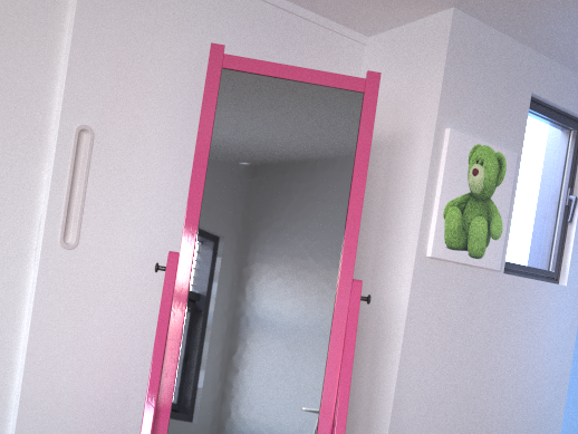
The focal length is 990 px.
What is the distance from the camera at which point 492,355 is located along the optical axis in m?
3.71

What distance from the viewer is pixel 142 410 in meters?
3.00

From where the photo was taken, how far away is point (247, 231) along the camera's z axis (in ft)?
9.09

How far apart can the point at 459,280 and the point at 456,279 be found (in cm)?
2

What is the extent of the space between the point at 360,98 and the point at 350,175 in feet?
0.73

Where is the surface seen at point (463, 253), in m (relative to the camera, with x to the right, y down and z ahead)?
(0.62, 0.13, 3.49)

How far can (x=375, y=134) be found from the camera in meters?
3.53

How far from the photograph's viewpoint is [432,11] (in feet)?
11.2

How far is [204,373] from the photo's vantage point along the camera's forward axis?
106 inches

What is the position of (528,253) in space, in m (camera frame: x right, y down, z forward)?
(0.96, 0.15, 3.95)

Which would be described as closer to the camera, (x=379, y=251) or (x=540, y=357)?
(x=379, y=251)

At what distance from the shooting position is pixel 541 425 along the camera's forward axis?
4.03 m

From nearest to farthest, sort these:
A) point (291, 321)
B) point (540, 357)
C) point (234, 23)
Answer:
point (291, 321)
point (234, 23)
point (540, 357)

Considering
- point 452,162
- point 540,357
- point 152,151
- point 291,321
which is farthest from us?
point 540,357

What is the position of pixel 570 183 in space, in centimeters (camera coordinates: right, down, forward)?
(117, -14, 410)

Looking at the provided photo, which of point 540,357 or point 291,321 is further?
point 540,357

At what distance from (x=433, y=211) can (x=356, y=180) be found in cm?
65

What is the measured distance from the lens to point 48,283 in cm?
275

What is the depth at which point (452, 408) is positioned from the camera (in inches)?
140

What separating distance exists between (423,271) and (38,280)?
131cm

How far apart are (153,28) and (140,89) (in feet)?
0.60

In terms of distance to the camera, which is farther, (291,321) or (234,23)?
(234,23)

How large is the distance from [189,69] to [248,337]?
86cm
